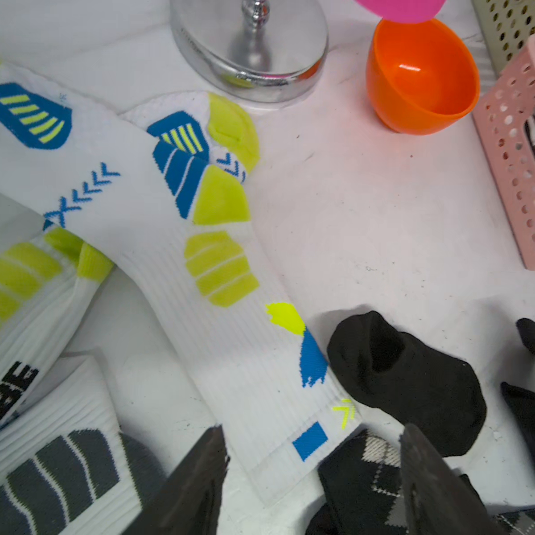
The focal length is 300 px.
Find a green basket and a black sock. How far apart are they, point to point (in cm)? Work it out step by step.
Green basket: at (511, 19), depth: about 36.4 cm
Black sock: at (395, 374), depth: about 22.2 cm
Difference in the image plane: about 40.2 cm
Depth difference = 36.4 - 22.2 = 14.2 cm
Total distance = sqrt(difference in the image plane^2 + depth difference^2) = sqrt(40.2^2 + 14.2^2) = 42.6 cm
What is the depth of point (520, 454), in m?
0.27
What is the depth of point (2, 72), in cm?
20.6
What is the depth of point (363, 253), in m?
0.27
